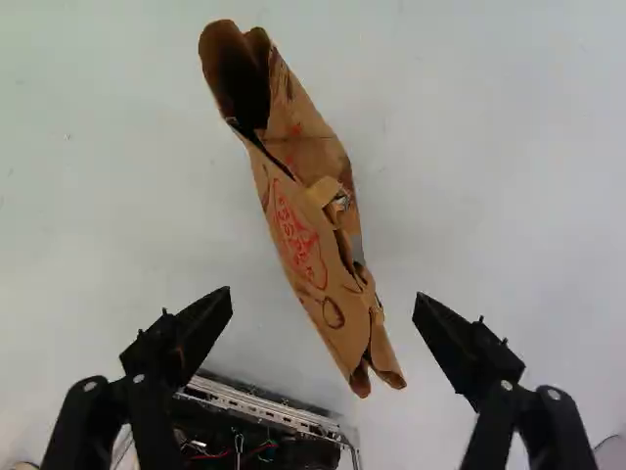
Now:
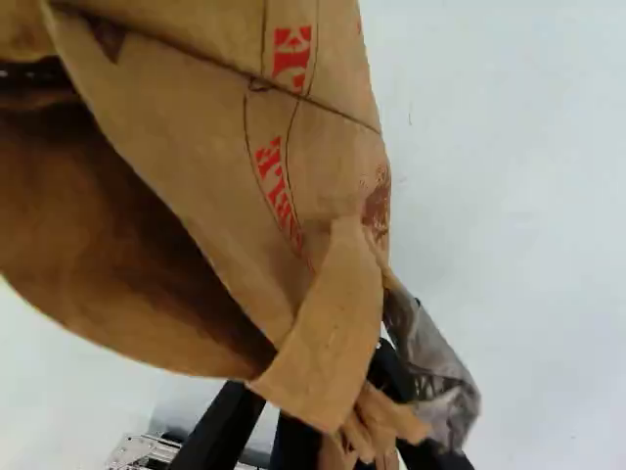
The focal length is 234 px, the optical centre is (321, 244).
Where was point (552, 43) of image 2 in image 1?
[484, 74]
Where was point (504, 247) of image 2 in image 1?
[456, 221]
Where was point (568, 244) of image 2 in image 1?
[506, 219]
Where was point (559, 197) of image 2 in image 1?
[496, 183]
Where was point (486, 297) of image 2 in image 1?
[445, 260]
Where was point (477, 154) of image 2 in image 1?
[432, 152]
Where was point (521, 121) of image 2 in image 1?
[463, 129]
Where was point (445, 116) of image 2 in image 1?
[408, 125]
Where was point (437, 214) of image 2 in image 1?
[406, 196]
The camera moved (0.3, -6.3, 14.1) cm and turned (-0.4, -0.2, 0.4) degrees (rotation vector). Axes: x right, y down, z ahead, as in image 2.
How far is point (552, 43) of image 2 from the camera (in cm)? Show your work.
Match in image 1: (484, 74)
Lens distortion: too large to triangulate
Depth: about 29.3 cm
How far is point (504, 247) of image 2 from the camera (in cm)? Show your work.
Match in image 1: (456, 221)
Lens distortion: small
Corrected for the turn = (456, 221) rotated by (0.4, 0.2, -0.4) degrees = (457, 218)
Parallax in x = 457 - 504 = -47 px
Pixels from centre = 457 - 321 = 136 px
Depth = (focal length * move right - pixels from centre * move ahead) / parallax = (234 * 0.3 - 136 * 14.1) / (-47) = (70.2 - 1917.6) / (-47) = -1847.4 / (-47) = 39.3 cm
